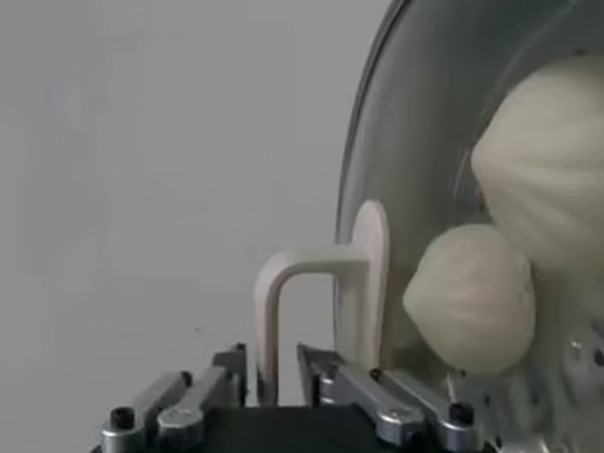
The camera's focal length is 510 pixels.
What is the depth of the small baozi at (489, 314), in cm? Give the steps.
Actual size: about 6.5 cm
Opposite edges: (426, 251), (525, 350)
Apparent size = sqrt((525 - 426)^2 + (350 - 251)^2) = 140 px
Depth = focal length * actual size / apparent size = 510 * 6.5 / 140 = 23.7 cm
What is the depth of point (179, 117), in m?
0.48
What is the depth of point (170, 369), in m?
0.51
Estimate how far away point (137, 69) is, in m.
0.47
